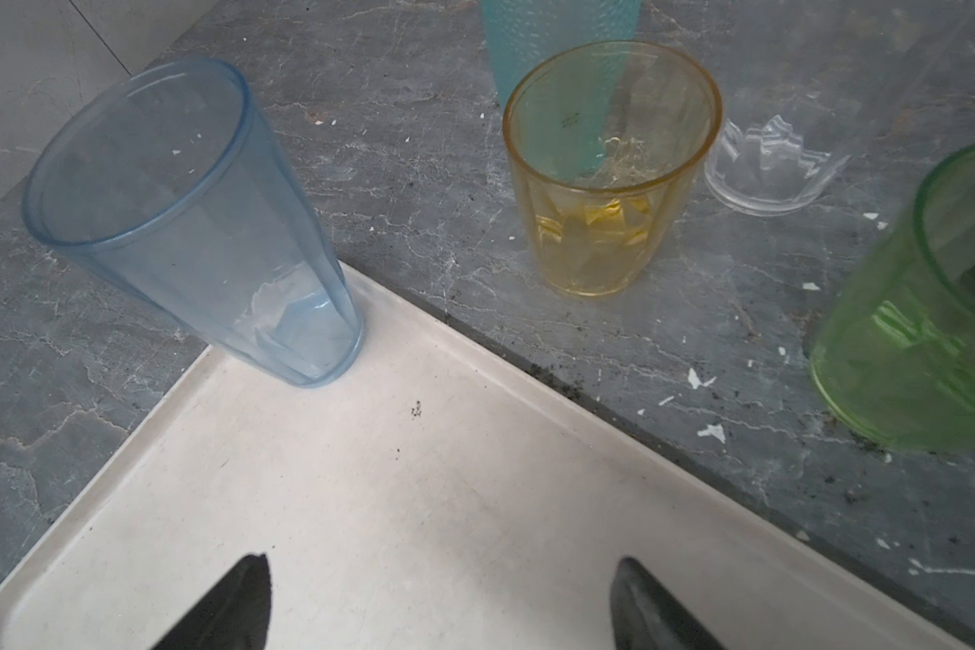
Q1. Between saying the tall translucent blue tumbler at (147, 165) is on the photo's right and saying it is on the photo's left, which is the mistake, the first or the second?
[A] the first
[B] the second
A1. [A] the first

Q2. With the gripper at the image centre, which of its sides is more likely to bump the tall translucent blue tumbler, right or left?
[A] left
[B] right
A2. [A] left

